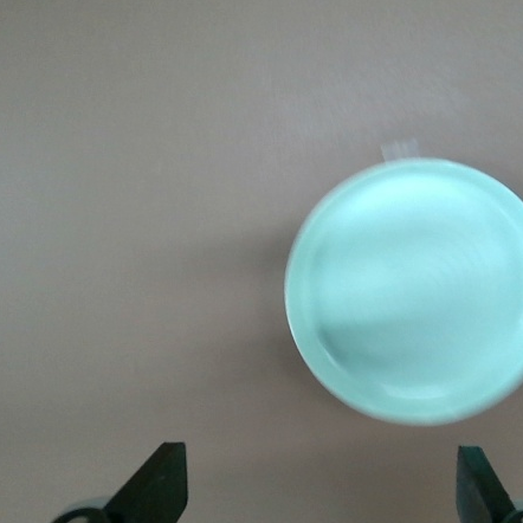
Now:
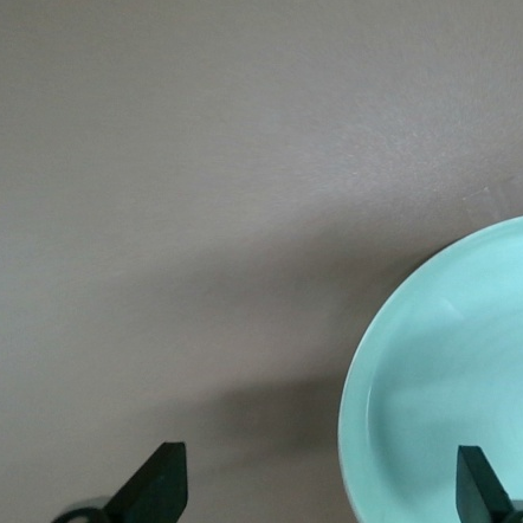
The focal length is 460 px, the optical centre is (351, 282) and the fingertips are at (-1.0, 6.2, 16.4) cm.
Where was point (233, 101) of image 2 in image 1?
[244, 64]
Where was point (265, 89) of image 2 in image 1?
[265, 59]
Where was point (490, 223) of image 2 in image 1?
[394, 164]
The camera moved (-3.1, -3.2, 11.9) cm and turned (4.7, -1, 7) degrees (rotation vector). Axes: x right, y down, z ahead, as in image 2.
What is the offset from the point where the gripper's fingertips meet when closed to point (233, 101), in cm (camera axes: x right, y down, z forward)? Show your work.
Same point in image 1: (244, 64)
Lens distortion: small, but the shift is too small to rely on once the turn is undone
Depth: about 18.6 cm
Right of the camera = (x - centre x) * depth / focal length = (233 - 351) * 18.6 / 460 = -4.8 cm
Down from the camera = (y - centre y) * depth / focal length = (101 - 282) * 18.6 / 460 = -7.3 cm
Offset = (right, down, depth) - fingertips = (-4.8, -7.3, 18.6) - (-1.0, 6.2, 16.4) = (-3.8, -13.5, 2.2) cm
Between the fingers? no
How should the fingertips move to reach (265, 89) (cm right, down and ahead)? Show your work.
Same point in image 1: (265, 59)
Lens distortion: small
Corrected for the turn = (265, 59) rotated by (-4.7, 1, -7) degrees = (253, 116)
Shift in y = 116 - 89 = 27 px
Pixels from centre = 116 - 282 = -166 px
Depth = (focal length * move down - pixels from centre * move ahead) / shift = (460 * (-3.2) - (-166) * 11.9) / 27 = (-1472 - (-1975.4)) / 27 = 503.4 / 27 = 18.6 cm
Right of the camera = (x - centre x) * depth / focal length = (265 - 351) * 18.6 / 460 = -3.5 cm
Down from the camera = (y - centre y) * depth / focal length = (89 - 282) * 18.6 / 460 = -7.8 cm
Offset = (right, down, depth) - fingertips = (-3.5, -7.8, 18.6) - (-1.0, 6.2, 16.4) = (-2.5, -14.0, 2.2) cm
Between the fingers? no
